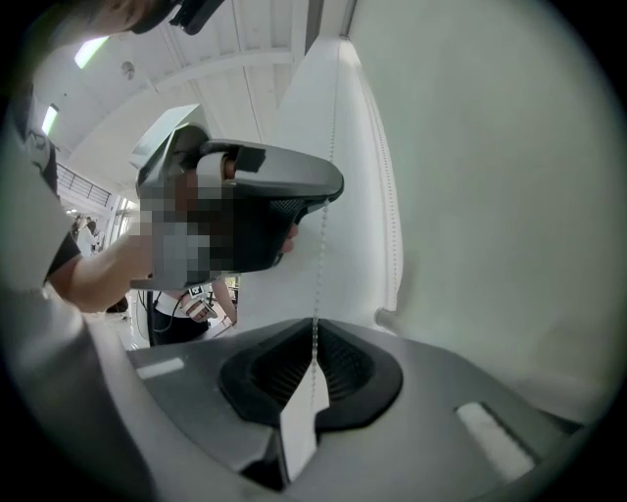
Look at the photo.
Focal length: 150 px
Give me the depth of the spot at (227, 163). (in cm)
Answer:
That's 9.6 cm.
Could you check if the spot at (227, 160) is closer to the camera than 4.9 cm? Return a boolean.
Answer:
False
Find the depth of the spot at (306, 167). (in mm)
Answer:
102 mm.
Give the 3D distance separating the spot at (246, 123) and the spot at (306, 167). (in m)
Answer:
The distance is about 2.254 m.
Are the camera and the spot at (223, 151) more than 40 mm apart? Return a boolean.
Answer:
True
